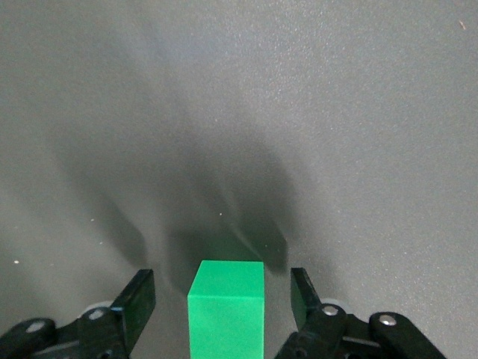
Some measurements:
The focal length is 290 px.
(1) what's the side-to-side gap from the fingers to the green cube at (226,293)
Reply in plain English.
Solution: The horizontal offset in the image from the tool tip to the green cube at (226,293) is 4 mm right.
